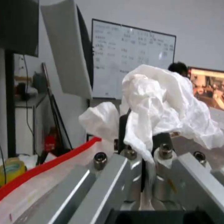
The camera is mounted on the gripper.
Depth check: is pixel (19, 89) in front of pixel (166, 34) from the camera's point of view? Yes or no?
yes
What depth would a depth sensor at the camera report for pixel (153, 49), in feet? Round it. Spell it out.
nine feet
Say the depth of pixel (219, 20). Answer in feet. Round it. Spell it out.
nine feet
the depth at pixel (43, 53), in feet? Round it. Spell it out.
eight feet
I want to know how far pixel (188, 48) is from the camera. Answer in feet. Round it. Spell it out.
nine feet
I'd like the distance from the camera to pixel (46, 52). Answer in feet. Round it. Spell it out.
eight feet
